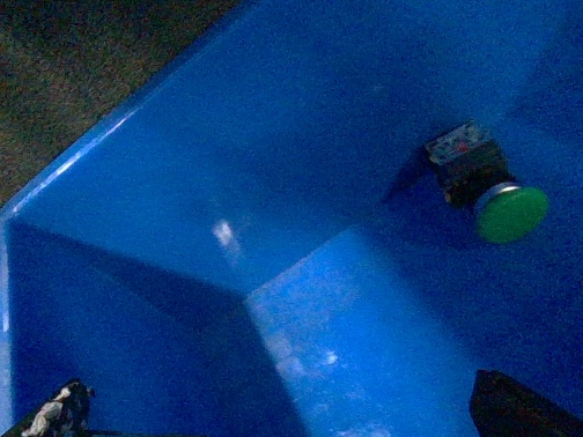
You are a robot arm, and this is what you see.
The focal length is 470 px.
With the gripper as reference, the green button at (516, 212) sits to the right.
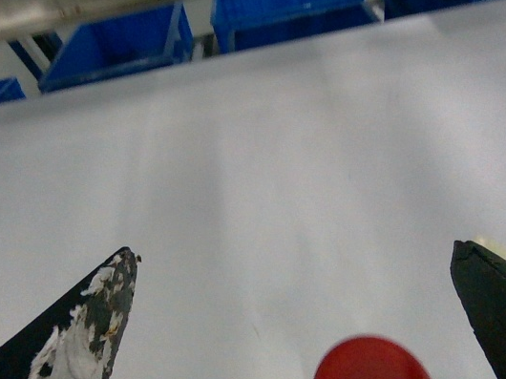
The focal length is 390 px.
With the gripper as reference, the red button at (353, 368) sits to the right.
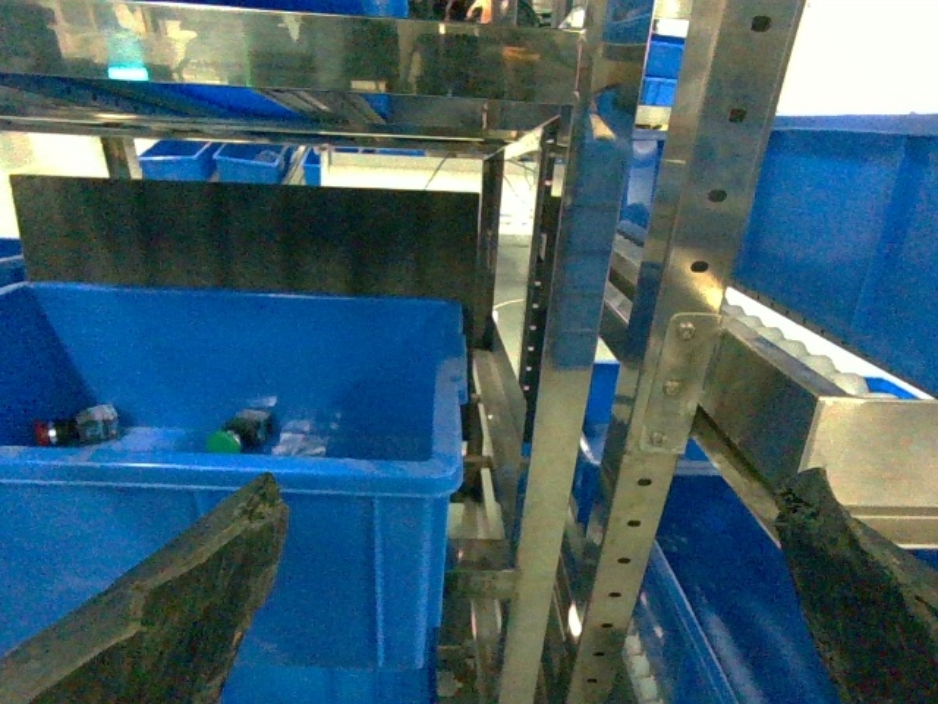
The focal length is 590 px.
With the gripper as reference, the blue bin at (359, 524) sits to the left.
